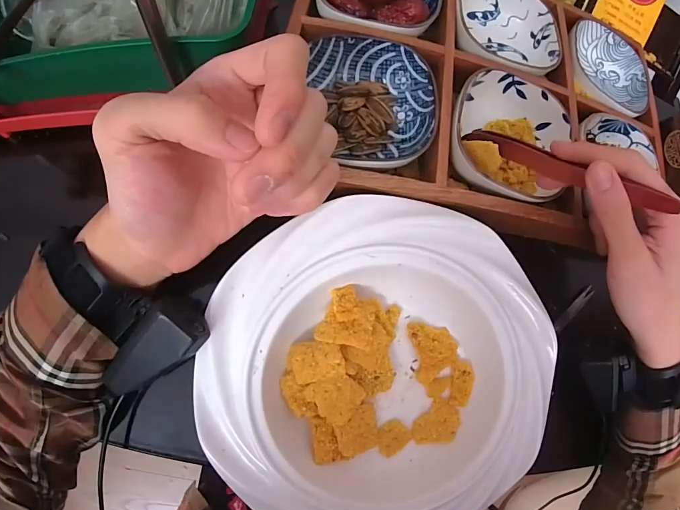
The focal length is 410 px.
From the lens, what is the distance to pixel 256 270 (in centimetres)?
21.8

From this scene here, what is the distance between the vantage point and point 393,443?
0.244m

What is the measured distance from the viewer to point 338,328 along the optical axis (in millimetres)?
233

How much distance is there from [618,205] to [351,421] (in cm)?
20.0

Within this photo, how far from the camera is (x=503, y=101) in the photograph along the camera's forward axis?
275 mm

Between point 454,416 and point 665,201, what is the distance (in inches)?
7.42

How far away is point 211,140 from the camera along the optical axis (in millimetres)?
144

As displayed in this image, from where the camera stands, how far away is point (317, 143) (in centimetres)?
17.0

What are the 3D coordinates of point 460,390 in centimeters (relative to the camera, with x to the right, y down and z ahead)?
(7.8, 8.9, 25.2)

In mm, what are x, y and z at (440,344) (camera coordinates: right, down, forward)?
(64, 57, 253)

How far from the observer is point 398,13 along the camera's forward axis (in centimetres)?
24.4

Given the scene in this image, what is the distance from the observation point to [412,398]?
0.833 feet

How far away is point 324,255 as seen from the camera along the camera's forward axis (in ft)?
0.738

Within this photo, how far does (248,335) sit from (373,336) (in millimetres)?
72

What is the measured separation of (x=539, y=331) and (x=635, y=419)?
4.50 inches

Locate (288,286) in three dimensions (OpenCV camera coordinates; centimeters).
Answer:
(-2.8, 1.7, 22.0)
